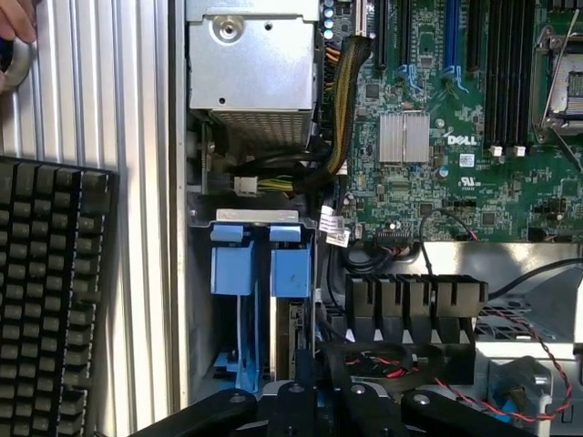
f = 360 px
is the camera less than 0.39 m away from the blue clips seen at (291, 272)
Yes.
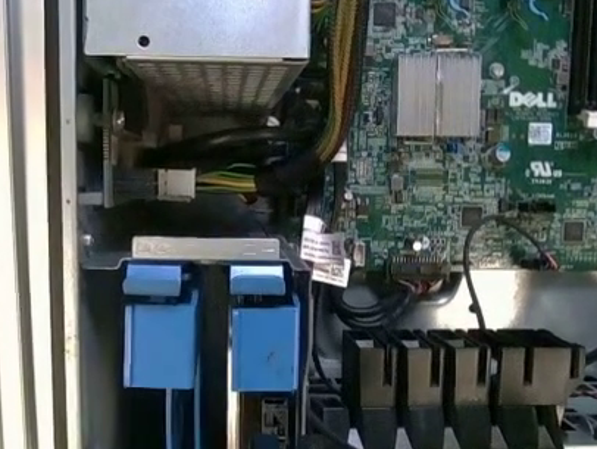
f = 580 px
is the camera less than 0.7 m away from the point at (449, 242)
Yes.
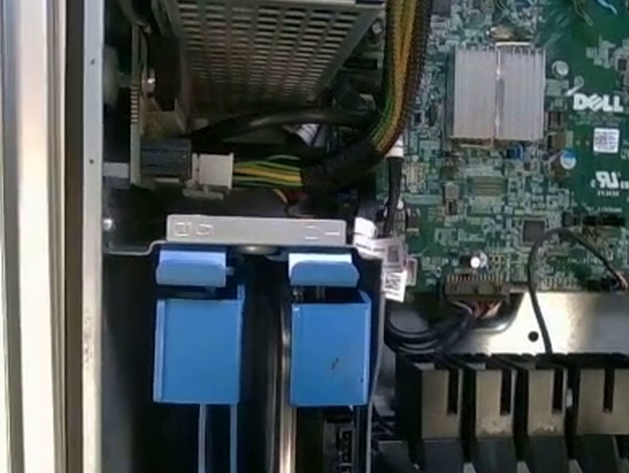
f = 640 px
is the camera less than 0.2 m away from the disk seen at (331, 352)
Yes.
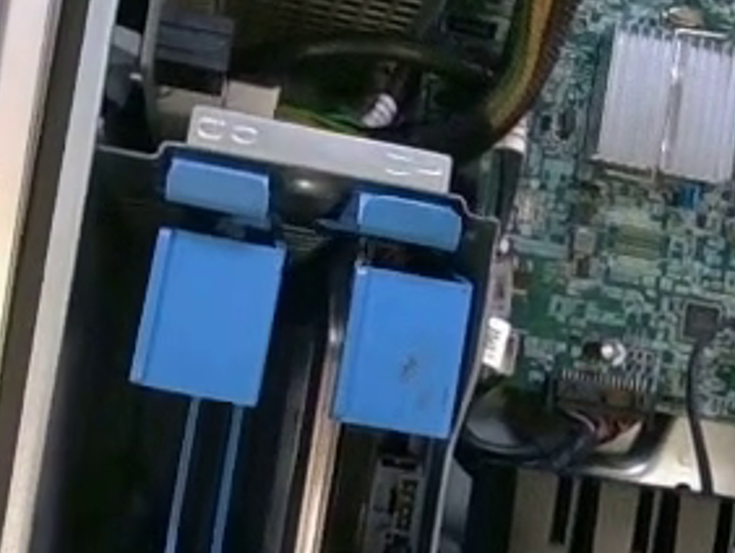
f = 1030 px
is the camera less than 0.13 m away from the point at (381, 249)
No.
